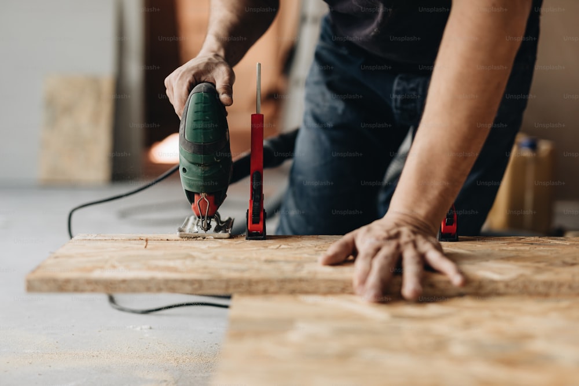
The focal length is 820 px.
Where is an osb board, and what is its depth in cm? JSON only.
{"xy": [77, 129], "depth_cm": 323.4}
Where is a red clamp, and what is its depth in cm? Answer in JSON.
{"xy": [257, 174], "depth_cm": 118.2}
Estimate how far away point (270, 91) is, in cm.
431.3
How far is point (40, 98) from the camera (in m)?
3.241
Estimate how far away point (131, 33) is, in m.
3.361
